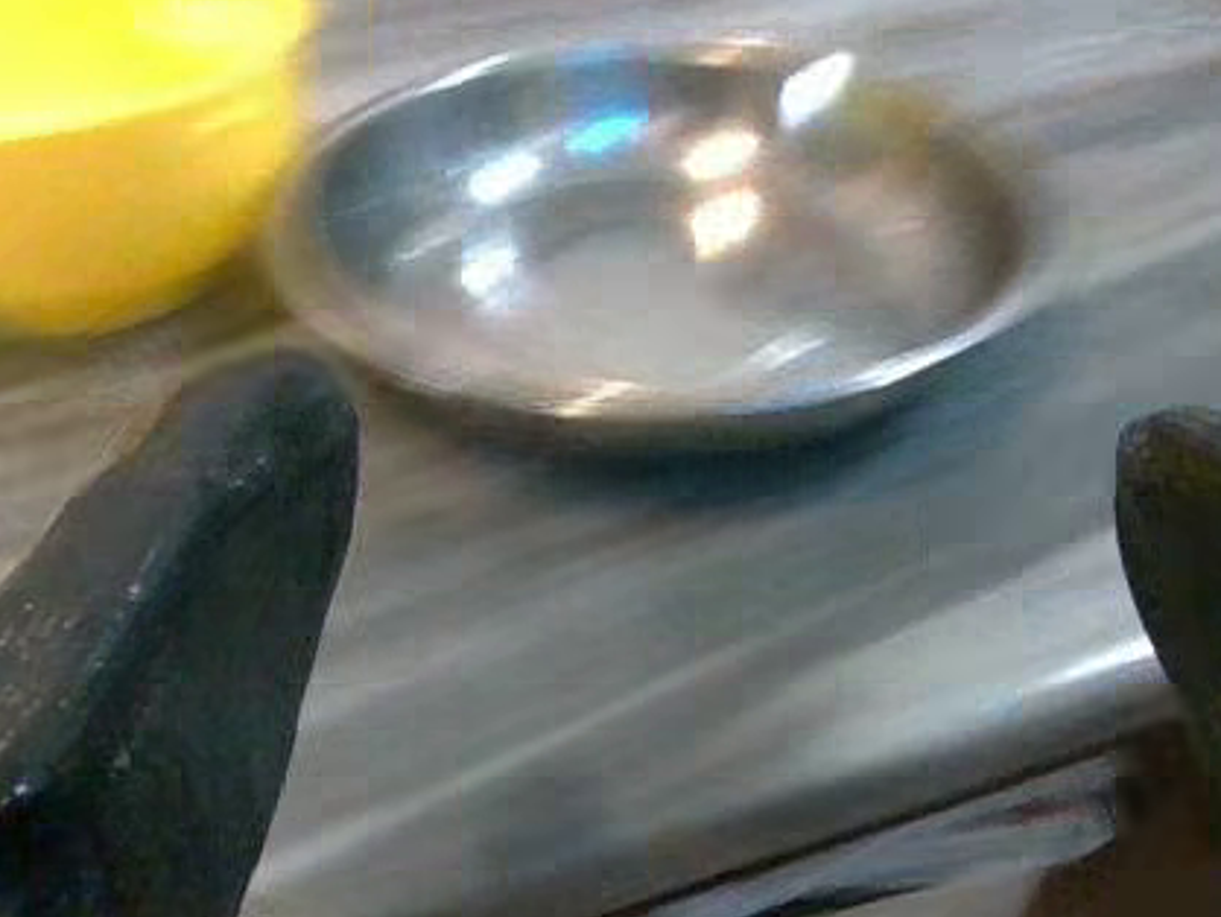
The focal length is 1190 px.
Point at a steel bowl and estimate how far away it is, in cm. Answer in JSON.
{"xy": [649, 243], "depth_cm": 27.8}
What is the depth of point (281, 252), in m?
0.229
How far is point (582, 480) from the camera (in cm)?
21.8
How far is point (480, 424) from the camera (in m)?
0.209
